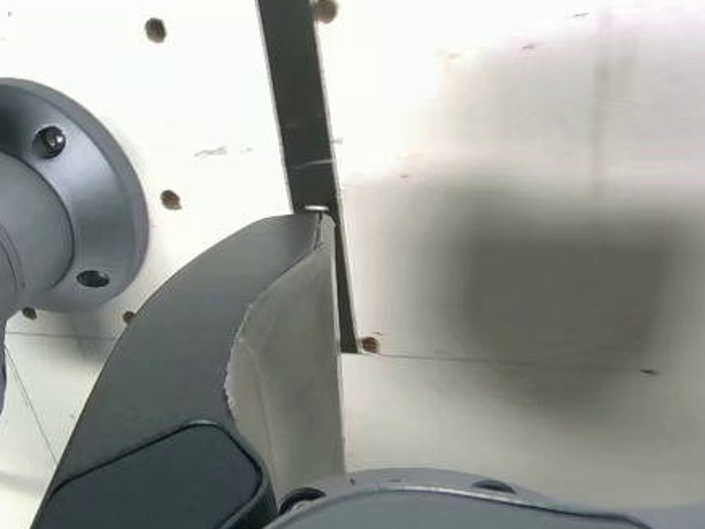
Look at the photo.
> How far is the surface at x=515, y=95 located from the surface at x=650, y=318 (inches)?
3.9 in
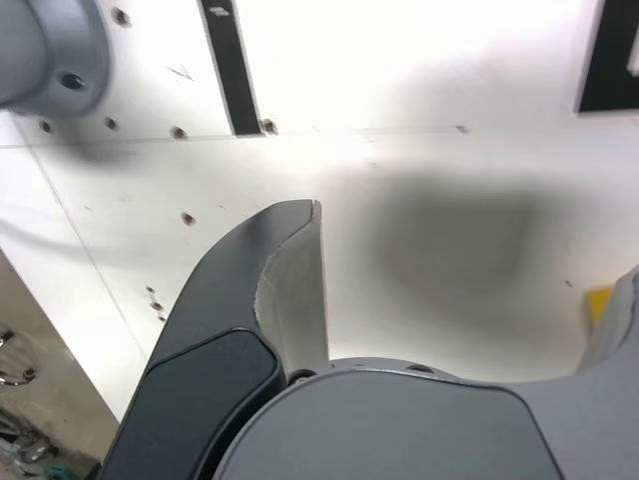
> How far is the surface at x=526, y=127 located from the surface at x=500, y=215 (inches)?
2.1 in
